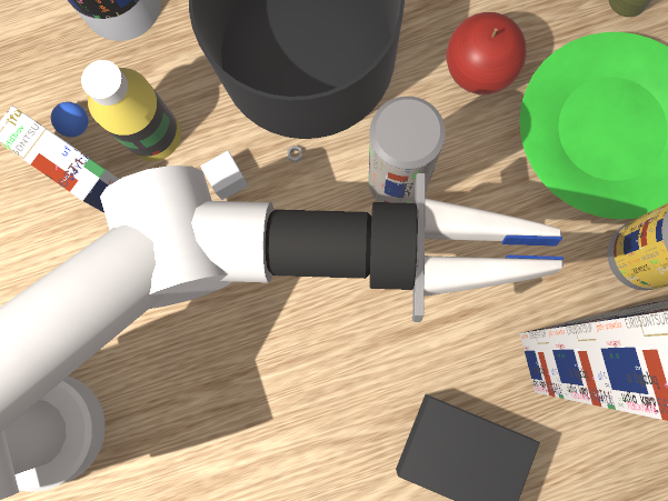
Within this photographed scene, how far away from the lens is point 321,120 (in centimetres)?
54.6

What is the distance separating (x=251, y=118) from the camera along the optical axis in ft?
1.908

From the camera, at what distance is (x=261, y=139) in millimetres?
591

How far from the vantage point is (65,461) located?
1.697 feet

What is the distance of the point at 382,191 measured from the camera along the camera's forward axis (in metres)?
0.525

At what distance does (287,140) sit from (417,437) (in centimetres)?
28.6

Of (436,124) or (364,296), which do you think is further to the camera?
(364,296)

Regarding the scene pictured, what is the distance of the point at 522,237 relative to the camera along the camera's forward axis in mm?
423

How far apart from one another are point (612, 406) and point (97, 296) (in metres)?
0.311

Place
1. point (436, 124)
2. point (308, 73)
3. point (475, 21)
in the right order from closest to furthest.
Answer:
1. point (436, 124)
2. point (475, 21)
3. point (308, 73)

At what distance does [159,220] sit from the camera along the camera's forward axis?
409 millimetres

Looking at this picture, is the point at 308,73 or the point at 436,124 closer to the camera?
the point at 436,124

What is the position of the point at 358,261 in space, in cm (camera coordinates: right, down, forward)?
(1.6, 0.7, 41.5)

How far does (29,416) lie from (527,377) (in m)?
0.401

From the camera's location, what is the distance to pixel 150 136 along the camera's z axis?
0.541 m

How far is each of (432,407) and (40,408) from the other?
31.1 centimetres

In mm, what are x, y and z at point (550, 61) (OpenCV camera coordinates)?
(194, -169, 575)

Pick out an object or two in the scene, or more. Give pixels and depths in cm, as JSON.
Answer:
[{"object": "pot", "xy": [300, 30], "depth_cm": 60.2}]
